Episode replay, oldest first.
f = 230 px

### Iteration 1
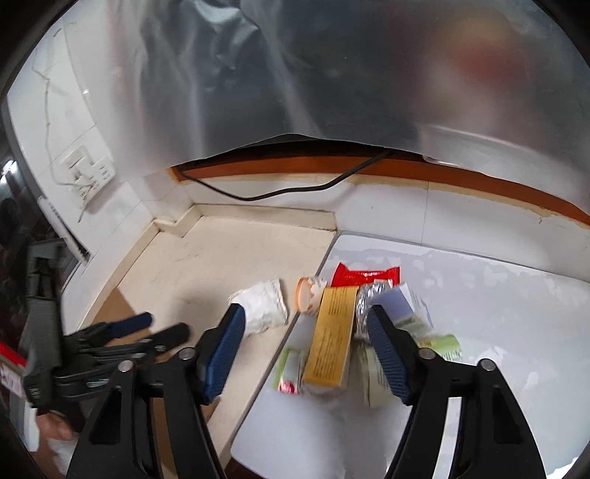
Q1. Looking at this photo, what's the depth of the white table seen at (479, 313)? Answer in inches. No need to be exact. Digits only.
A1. 9

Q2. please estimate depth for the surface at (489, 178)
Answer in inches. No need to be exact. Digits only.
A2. 8


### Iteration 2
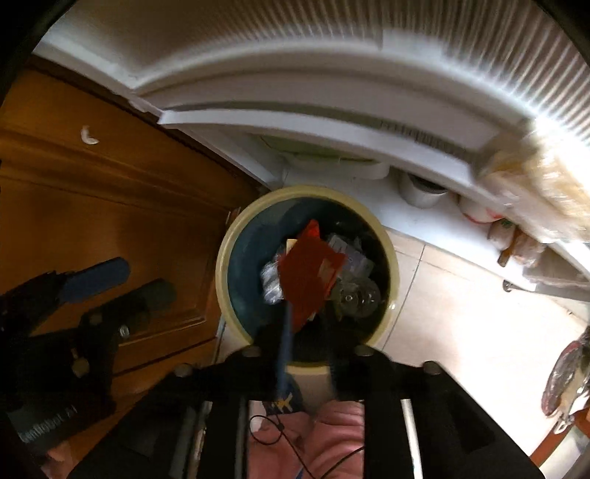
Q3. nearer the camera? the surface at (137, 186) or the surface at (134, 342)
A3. surface at (137, 186)

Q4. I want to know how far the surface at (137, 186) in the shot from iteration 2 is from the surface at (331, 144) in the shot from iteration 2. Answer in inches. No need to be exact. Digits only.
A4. 10

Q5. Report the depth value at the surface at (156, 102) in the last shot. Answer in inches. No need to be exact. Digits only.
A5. 6

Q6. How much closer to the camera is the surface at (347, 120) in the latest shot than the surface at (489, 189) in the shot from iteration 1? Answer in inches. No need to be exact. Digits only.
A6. 3

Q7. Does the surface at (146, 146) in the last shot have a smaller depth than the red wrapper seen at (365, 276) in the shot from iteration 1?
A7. yes

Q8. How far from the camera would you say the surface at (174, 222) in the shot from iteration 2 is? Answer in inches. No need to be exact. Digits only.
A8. 13

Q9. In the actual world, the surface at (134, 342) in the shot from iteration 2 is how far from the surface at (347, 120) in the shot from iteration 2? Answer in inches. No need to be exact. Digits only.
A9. 16

